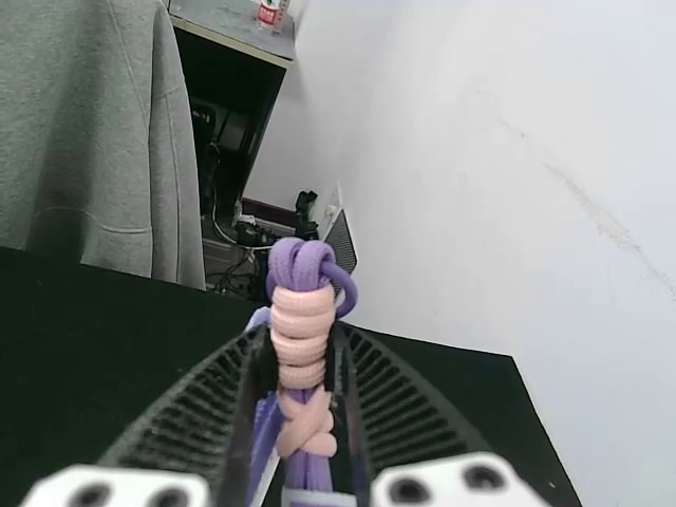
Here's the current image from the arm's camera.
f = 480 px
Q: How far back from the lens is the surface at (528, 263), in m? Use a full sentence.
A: Measured from the camera, the surface at (528, 263) is 0.701 m away.
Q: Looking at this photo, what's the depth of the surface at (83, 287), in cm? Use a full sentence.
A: The camera sees the surface at (83, 287) at a depth of 49.2 cm.
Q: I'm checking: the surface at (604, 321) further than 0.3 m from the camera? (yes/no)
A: yes
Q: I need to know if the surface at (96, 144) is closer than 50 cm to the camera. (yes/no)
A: no
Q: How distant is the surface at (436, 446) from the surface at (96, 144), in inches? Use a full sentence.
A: A string stretched from the surface at (96, 144) to the surface at (436, 446) would measure 27.5 in.
